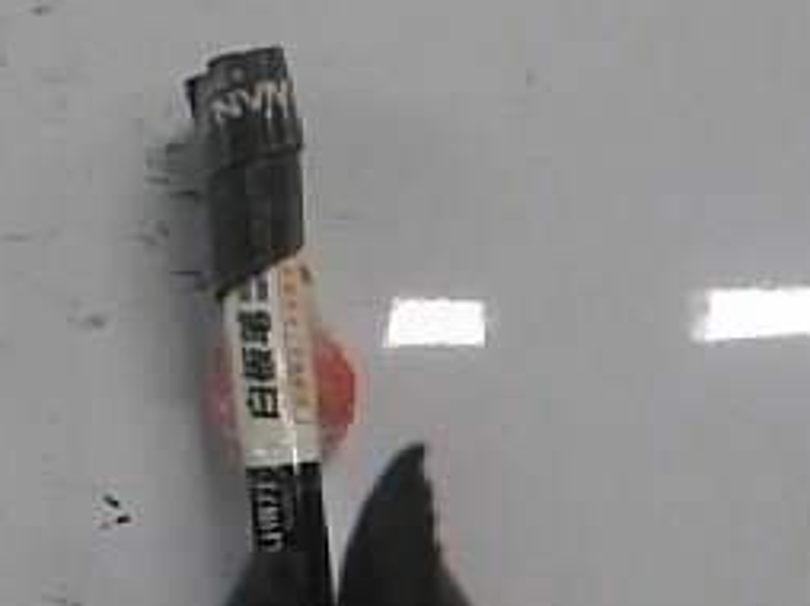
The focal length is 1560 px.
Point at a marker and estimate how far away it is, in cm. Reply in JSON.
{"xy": [243, 110], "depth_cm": 30.3}
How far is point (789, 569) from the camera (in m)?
0.325
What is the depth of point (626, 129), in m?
0.334
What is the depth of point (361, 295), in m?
0.328
